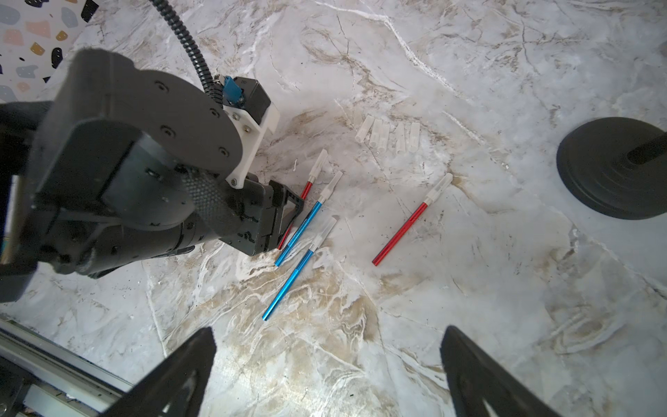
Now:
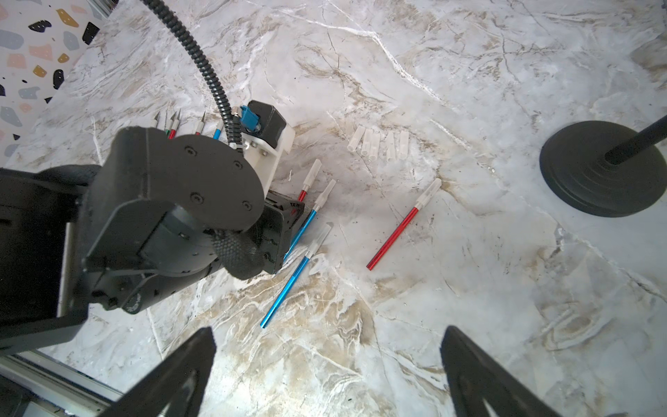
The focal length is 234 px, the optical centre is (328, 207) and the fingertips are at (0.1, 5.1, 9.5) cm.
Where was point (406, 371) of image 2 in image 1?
[409, 369]
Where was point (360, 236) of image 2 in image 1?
[366, 230]
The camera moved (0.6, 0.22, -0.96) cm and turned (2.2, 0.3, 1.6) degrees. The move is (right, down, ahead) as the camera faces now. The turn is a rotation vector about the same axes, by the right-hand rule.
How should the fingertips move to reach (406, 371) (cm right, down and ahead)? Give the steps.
Same point in image 1: (409, 369)
Lens distortion: small
With the camera's turn undone = (409, 369) rotated by (-2.2, -0.3, -1.6) degrees = (415, 380)
Shift in x = 415 - 406 = 9 px, too small to triangulate
Estimated depth ≈ 24.8 cm
Right of the camera ≈ 8.3 cm
Down from the camera ≈ 16.3 cm
Offset = (right, down, depth) - fingertips = (8.3, 16.3, 24.8) - (0.1, 5.1, 9.5) = (8.2, 11.2, 15.3) cm
Would the fingertips close on that exact spot? no
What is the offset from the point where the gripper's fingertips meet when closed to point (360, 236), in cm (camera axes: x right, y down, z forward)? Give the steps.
Same point in image 1: (366, 230)
Lens distortion: small
With the camera's turn undone = (366, 230) rotated by (-2.2, -0.3, -1.6) degrees = (366, 238)
Shift in x = 366 - 360 = 6 px, too small to triangulate
Estimated depth ≈ 30.4 cm
Right of the camera ≈ 4.1 cm
Down from the camera ≈ 3.5 cm
Offset = (right, down, depth) - fingertips = (4.1, 3.5, 30.4) - (0.1, 5.1, 9.5) = (4.0, -1.6, 20.9) cm
Would the fingertips close on that exact spot? no
